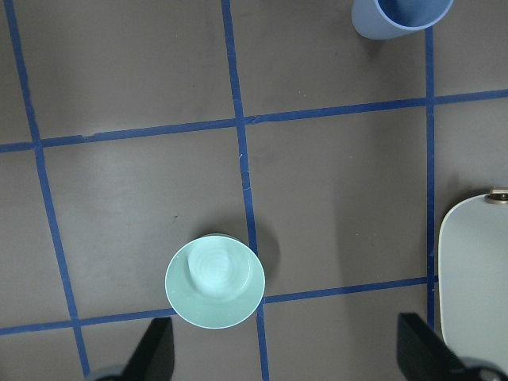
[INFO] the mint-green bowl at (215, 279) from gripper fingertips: 33.2 cm
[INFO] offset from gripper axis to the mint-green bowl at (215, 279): left 6.6 cm; down 8.8 cm
